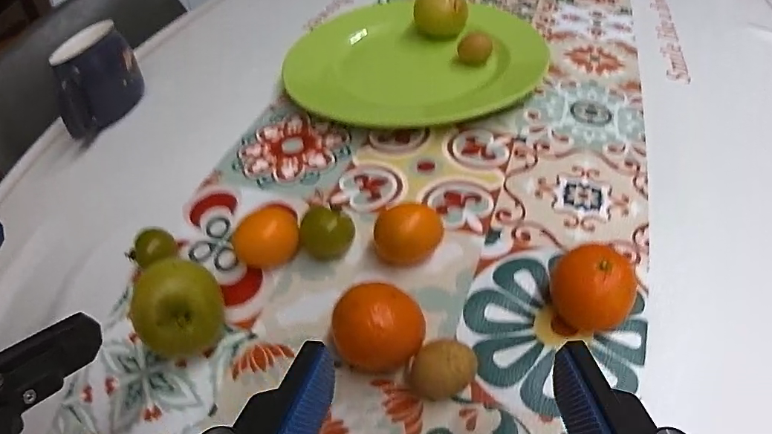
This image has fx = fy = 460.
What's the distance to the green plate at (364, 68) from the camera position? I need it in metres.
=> Approx. 0.360 metres
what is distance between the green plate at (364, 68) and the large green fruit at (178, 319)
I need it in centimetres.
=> Approx. 25.6 centimetres
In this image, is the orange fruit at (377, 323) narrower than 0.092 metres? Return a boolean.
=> True
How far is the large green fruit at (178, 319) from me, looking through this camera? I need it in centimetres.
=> Approx. 17.8 centimetres
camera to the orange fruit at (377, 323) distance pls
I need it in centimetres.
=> Approx. 17.7 centimetres
